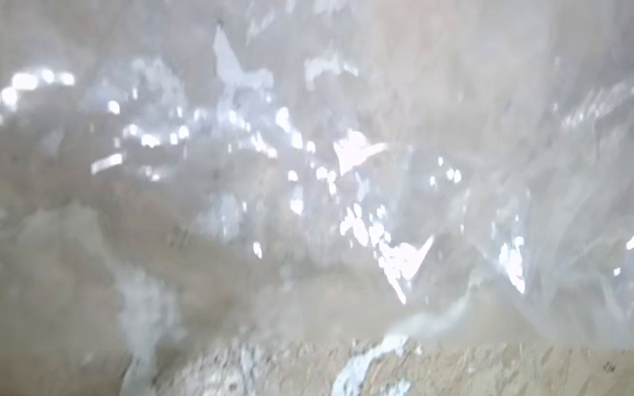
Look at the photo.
Input: Depth-wise, pixel 39,58 or pixel 455,288: which comes first?
Output: pixel 39,58
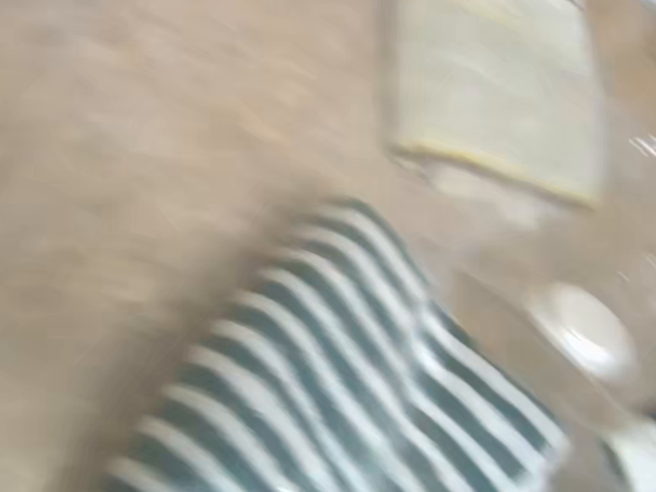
Input: Depth-wise, pixel 225,439 or pixel 84,23: which comes first?
Output: pixel 225,439
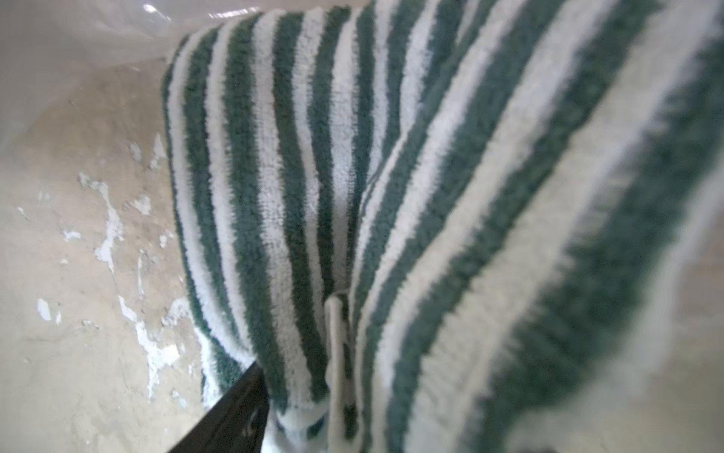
Input: Depth-wise, pixel 133,82 or pixel 313,170: which comes first?
Output: pixel 313,170
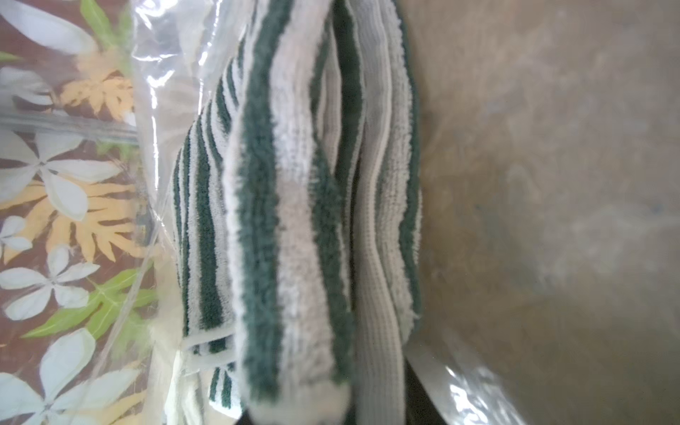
Input: Depth-wise, pixel 378,53 or pixel 287,74: which comes first?
Output: pixel 287,74
